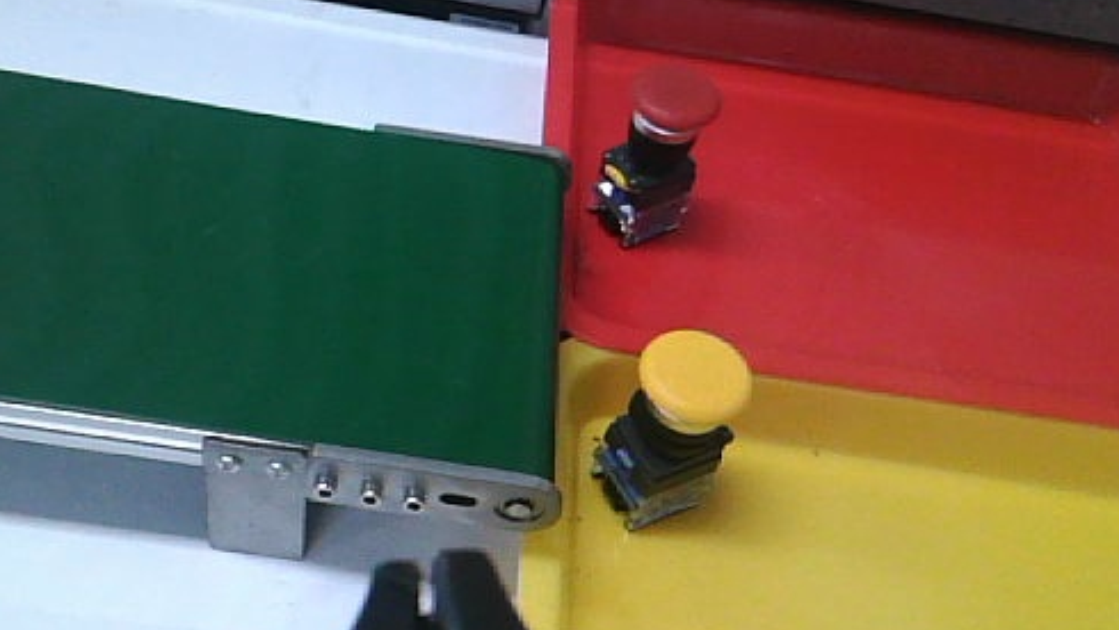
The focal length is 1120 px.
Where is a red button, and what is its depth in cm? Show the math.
Pixel: (677, 97)
Endpoints: (633, 99), (720, 99)
Size in the image = 720 - 633 = 87 px
True size ≈ 3.6 cm
Distance = focal length × true size / size in the image = 1120 × 3.6 / 87 = 46.3 cm
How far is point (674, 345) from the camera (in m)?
0.380
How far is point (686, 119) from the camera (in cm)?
45.7
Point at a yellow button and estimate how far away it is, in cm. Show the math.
Pixel: (693, 370)
Endpoints: (640, 382), (750, 382)
Size in the image = 750 - 640 = 110 px
True size ≈ 3.6 cm
Distance = focal length × true size / size in the image = 1120 × 3.6 / 110 = 36.7 cm
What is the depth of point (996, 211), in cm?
55.2
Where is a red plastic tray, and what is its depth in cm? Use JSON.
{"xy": [926, 217], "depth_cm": 54.5}
